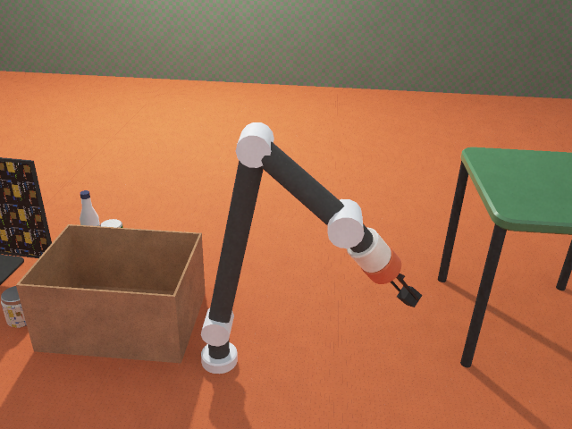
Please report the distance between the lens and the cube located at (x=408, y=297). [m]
1.26
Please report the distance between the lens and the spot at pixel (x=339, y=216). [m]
1.05
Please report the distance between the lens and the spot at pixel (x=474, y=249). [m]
1.94
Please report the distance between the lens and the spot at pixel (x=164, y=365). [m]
1.41
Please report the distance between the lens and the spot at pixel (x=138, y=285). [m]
1.68
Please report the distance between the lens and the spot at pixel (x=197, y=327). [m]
1.54
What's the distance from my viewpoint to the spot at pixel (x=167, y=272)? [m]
1.65
